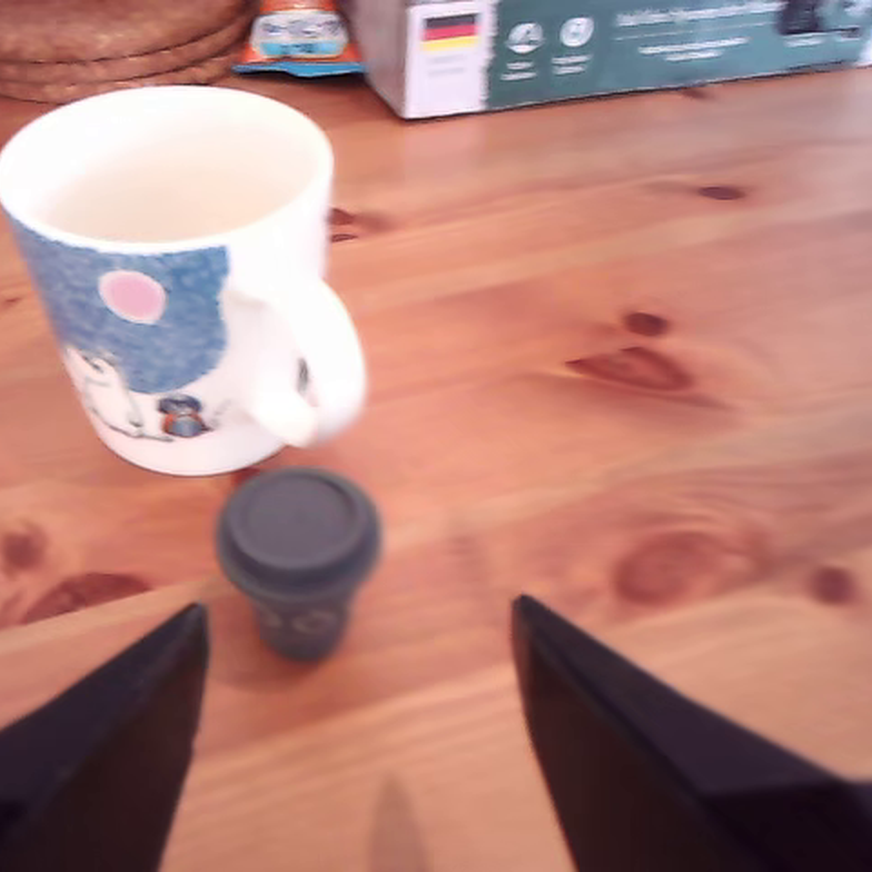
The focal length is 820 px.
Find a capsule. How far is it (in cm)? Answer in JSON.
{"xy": [298, 556], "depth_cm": 16.8}
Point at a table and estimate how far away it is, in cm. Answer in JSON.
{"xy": [682, 271], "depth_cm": 31.4}
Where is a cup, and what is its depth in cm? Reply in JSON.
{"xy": [173, 271], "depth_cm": 18.1}
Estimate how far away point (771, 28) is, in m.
0.417
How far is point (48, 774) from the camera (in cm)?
8.2
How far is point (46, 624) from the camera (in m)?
0.205
